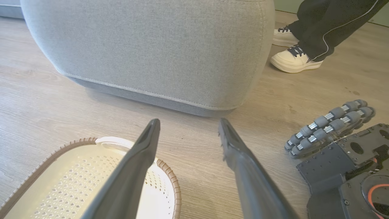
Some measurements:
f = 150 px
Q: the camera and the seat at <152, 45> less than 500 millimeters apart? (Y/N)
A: Y
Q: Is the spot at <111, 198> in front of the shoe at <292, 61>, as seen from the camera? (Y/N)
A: Y
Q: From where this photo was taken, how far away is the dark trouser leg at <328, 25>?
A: 552 millimeters
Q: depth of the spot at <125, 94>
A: 422 millimeters
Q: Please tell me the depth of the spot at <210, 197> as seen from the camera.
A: 339 millimeters
